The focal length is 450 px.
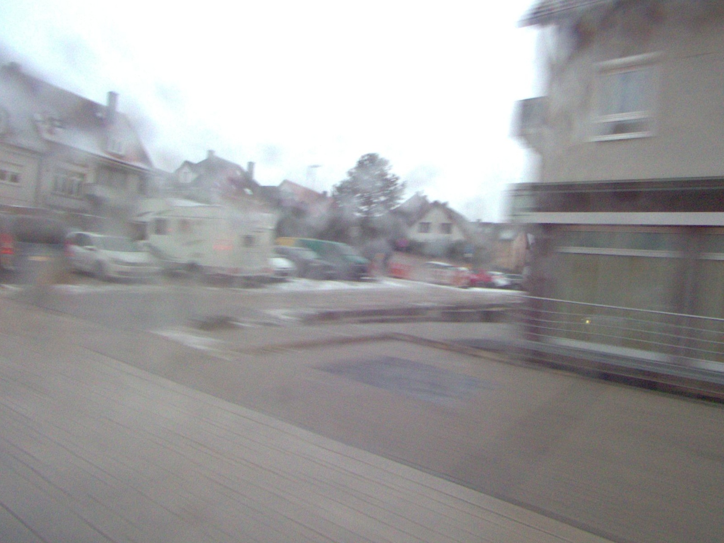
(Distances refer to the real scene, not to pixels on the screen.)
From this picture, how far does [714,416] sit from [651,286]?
3.01 m

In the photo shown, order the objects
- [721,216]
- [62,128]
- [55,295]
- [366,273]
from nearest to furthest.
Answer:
[721,216] → [55,295] → [366,273] → [62,128]

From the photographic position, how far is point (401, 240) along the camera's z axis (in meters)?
33.4

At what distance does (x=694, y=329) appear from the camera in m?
6.93

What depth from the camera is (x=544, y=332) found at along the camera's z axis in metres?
9.52

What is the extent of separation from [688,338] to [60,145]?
4046cm

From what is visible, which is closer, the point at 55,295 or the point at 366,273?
the point at 55,295

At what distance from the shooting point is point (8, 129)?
3120cm

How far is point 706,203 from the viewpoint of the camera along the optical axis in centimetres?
809

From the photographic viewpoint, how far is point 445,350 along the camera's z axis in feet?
30.5

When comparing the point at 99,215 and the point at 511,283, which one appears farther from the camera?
the point at 511,283

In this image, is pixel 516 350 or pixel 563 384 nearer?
pixel 563 384

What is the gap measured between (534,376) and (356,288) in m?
13.1

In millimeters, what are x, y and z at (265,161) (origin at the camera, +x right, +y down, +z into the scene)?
(-1812, -1980, 8464)

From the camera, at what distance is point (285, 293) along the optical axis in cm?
1595

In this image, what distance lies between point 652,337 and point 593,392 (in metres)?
2.65

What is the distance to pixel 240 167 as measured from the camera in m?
8.36

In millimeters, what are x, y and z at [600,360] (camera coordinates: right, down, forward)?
(4156, 1496, 7682)

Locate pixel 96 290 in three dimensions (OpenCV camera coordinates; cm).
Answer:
(-710, 49, 1200)

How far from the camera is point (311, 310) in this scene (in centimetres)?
1174

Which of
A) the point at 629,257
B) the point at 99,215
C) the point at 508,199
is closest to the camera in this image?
the point at 629,257

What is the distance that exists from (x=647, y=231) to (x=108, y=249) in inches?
582

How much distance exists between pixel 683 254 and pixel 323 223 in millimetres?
33377
